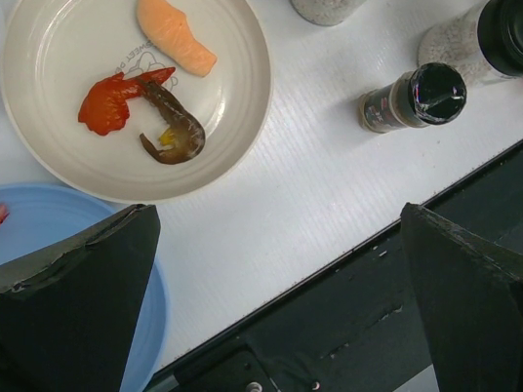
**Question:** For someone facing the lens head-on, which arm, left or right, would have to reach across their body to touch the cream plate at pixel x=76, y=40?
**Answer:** Left.

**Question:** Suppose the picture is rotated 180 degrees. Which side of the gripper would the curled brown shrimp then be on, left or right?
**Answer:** Right.

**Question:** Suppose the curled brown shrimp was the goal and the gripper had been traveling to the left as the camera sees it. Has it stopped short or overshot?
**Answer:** Stopped short.

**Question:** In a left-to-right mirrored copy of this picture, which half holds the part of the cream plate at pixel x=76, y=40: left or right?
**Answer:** Right.

